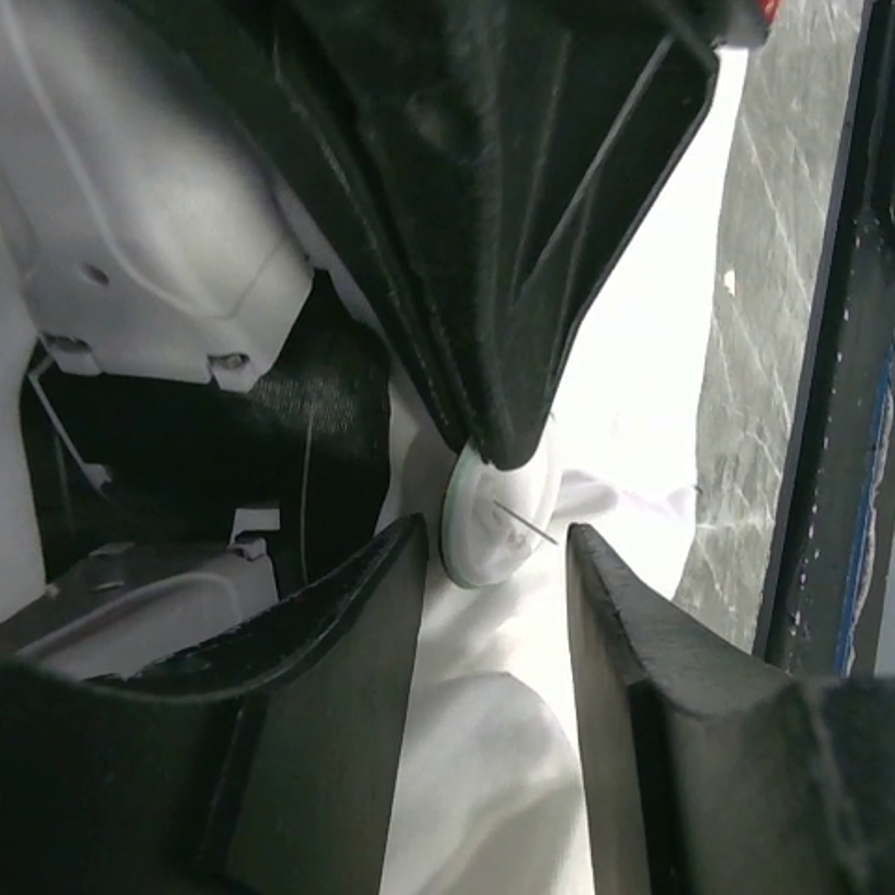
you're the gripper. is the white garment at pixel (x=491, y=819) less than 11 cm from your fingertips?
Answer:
yes
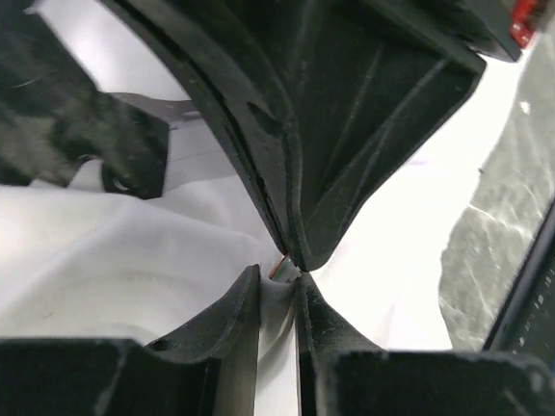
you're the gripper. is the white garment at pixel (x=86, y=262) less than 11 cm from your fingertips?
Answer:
yes
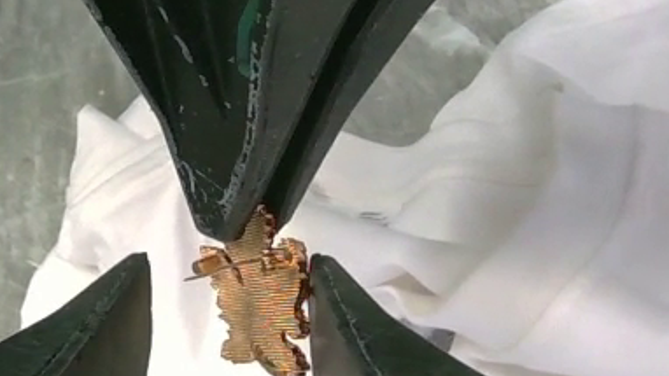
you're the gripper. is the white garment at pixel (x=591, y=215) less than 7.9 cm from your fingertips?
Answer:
no
